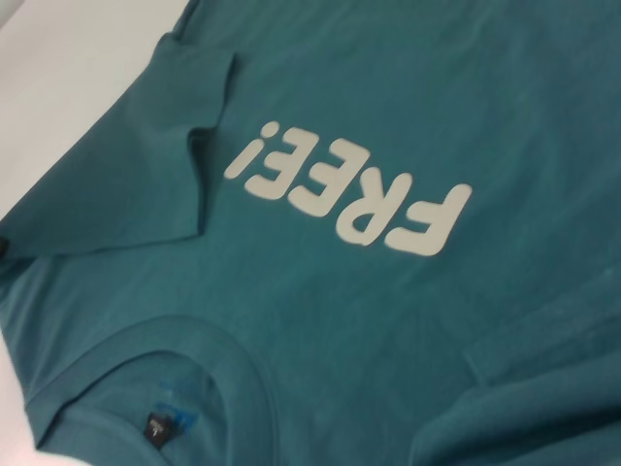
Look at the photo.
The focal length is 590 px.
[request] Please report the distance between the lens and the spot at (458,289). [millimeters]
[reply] That's 286 millimeters.
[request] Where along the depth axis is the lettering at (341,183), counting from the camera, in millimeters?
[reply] I'd say 357 millimeters.
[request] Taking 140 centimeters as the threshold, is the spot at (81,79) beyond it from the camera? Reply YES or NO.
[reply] NO.
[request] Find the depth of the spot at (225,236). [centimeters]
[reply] It's roughly 38.0 centimeters from the lens.
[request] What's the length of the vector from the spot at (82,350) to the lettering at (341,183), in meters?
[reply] 0.203 meters
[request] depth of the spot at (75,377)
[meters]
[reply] 0.381 meters from the camera.
